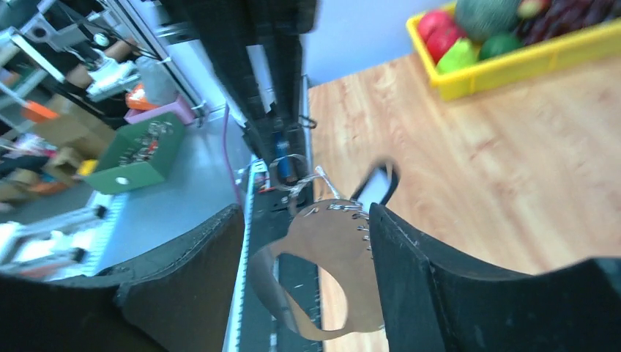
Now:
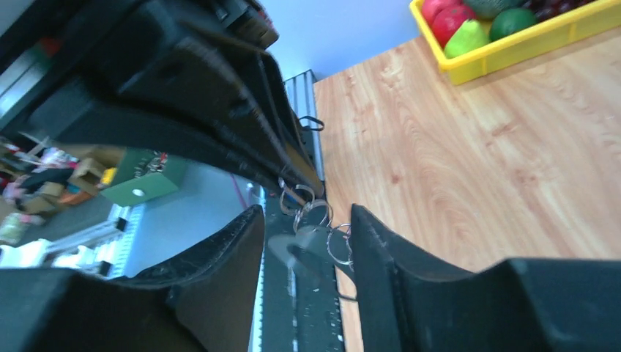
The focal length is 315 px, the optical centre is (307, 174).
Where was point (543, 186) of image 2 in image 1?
[520, 199]
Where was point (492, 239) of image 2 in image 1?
[471, 245]
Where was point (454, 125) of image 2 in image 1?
[441, 138]
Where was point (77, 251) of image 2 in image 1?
[49, 237]
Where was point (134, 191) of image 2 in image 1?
[118, 179]
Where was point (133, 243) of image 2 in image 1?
[113, 231]
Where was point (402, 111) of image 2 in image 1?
[392, 121]
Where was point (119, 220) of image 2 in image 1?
[99, 207]
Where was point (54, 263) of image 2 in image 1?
[24, 248]
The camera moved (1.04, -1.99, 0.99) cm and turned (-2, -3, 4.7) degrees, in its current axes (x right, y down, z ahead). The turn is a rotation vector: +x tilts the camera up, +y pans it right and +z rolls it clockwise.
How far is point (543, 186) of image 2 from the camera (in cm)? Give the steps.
In image 1: (520, 199)
Lens distortion: small
Without the rotation = (520, 199) rotated by (2, 3, -4.7) degrees = (546, 170)
Disparity in y = 170 − 186 = -16 px
Pixels from centre = 170 − 174 = -4 px
Depth = (focal length × move down − pixels from centre × move ahead) / disparity = (315 × (-1.99) − (-4) × 0.99) / (-16) = (-626.85 − (-3.96)) / (-16) = -622.89 / (-16) = 38.9 cm
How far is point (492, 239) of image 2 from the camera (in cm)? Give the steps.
In image 1: (471, 245)
Lens distortion: small
Without the rotation = (471, 245) rotated by (2, 3, -4.7) degrees = (496, 221)
Disparity in y = 221 − 239 = -18 px
Pixels from centre = 221 − 174 = 47 px
Depth = (focal length × move down − pixels from centre × move ahead) / disparity = (315 × (-1.99) − 47 × 0.99) / (-18) = (-626.85 − 46.53) / (-18) = -673.38 / (-18) = 37.4 cm
